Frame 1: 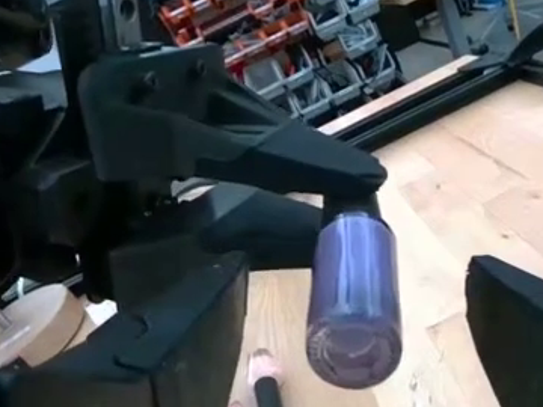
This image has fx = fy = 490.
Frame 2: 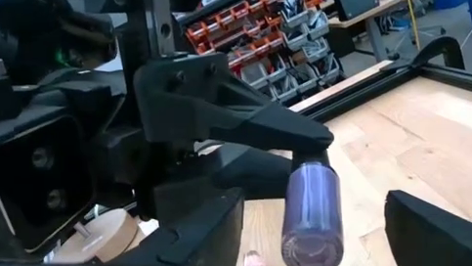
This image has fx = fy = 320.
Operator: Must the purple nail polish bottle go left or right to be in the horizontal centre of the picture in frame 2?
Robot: left
